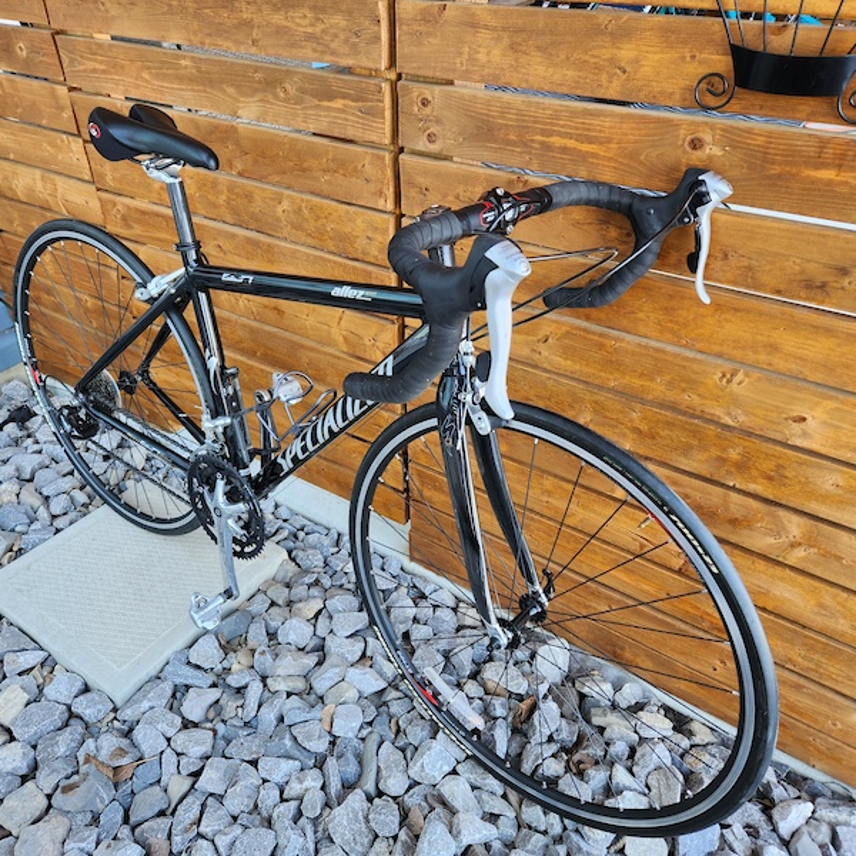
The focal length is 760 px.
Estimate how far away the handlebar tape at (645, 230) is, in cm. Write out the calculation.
Opposite edges: (544, 191), (707, 192)
Actual size ≈ 20.6 cm
Apparent size = √((707 - 544)² + (192 - 191)²) = 163 px
Distance from the camera = focal length · actual size / apparent size = 760 · 20.6 / 163 = 96.0 cm
